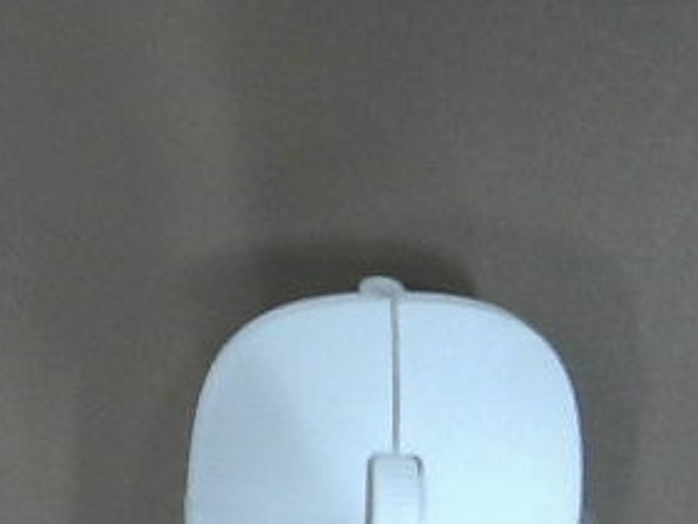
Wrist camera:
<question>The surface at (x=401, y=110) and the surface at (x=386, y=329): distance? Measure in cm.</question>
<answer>3.0 centimetres</answer>
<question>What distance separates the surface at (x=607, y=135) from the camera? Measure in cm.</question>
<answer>16.6 centimetres</answer>
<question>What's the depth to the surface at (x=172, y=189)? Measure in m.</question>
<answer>0.159 metres</answer>
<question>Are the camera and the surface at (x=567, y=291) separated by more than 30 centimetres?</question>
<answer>no</answer>
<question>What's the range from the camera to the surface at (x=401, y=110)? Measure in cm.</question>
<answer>15.9 centimetres</answer>
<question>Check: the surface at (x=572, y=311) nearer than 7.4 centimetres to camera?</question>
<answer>no</answer>
